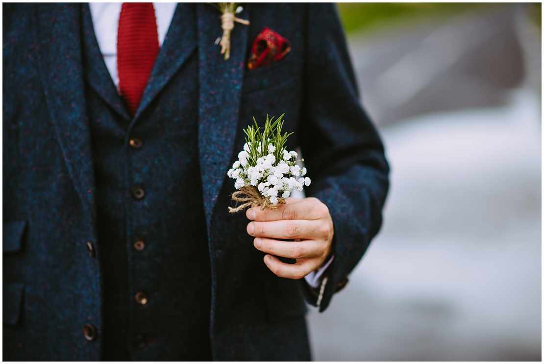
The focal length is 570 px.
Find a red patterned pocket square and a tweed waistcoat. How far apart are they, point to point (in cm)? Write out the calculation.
Red patterned pocket square: at (267, 49), depth ≈ 74.3 cm
Tweed waistcoat: at (134, 226), depth ≈ 71.2 cm
Gap across the image ≈ 28.2 cm
Depth gap = 74.3 - 71.2 = 3.1 cm
Distance = sqrt(gap across the image^2 + depth gap^2) = sqrt(28.2^2 + 3.1^2) = 28.4 cm
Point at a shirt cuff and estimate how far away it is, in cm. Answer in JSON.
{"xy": [317, 275], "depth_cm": 69.9}
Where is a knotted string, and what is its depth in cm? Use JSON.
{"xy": [252, 199], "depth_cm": 59.0}
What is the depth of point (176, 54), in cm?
71.8
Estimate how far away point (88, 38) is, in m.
0.718
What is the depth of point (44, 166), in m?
0.725
